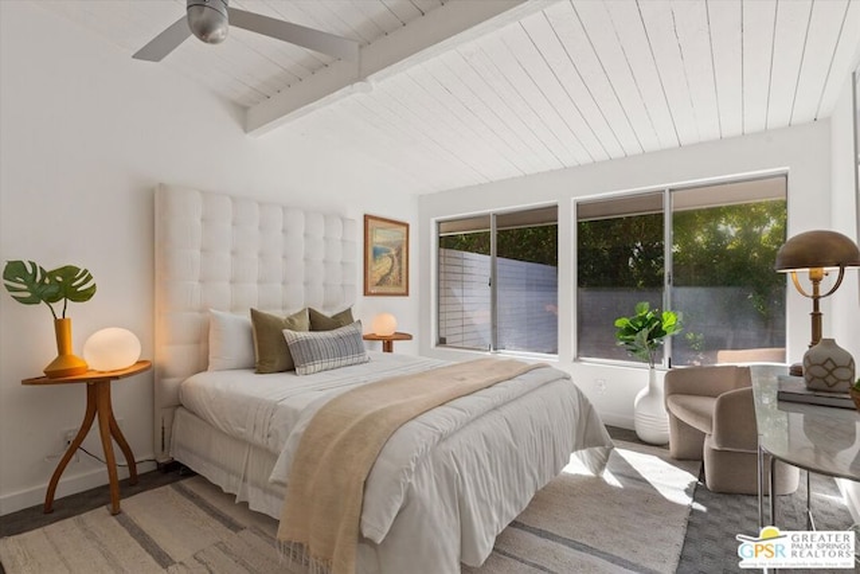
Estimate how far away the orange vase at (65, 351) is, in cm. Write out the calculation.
Endpoints: (65, 317), (65, 377)
Actual span: about 32.5 cm
Apparent span = 377 - 317 = 60 px
Focal length: about 410 px
Depth = focal length * actual span / apparent span = 410 * 32.5 / 60 = 222.1 cm
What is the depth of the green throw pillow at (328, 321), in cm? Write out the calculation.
Endpoints: (309, 319), (354, 319)
Actual span: about 36.0 cm
Apparent span = 354 - 309 = 45 px
Depth = focal length * actual span / apparent span = 410 * 36.0 / 45 = 328.0 cm
